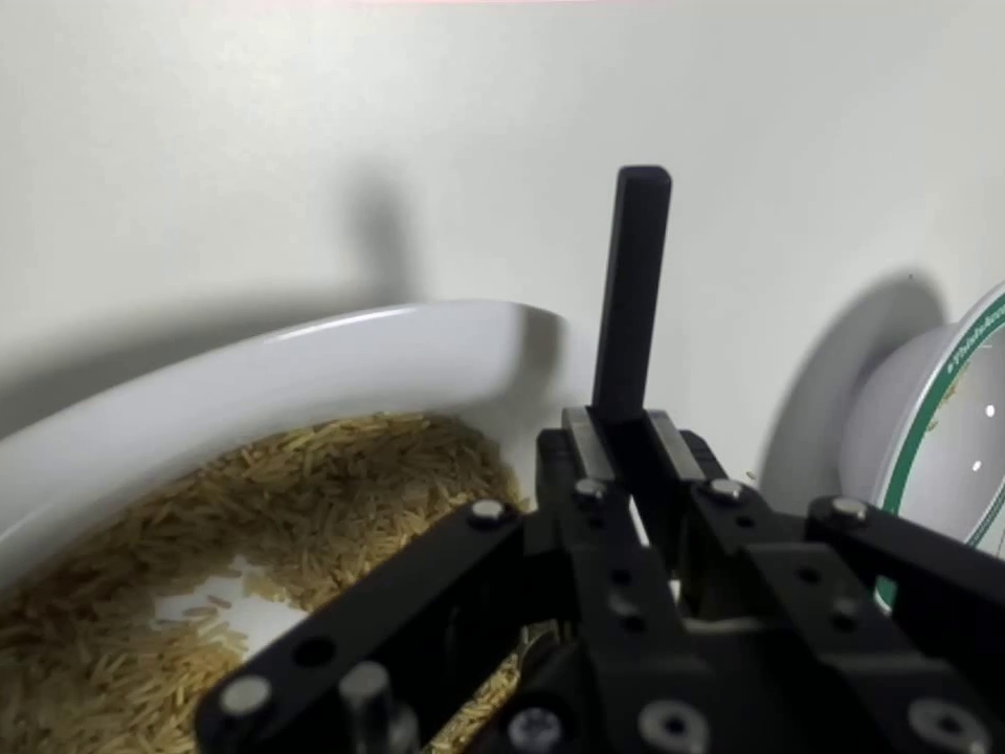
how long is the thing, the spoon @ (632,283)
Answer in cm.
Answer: 5.3
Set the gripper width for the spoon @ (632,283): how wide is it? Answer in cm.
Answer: 1.1
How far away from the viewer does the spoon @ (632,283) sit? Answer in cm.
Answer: 15.6
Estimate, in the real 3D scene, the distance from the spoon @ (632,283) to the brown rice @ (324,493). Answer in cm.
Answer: 9.1
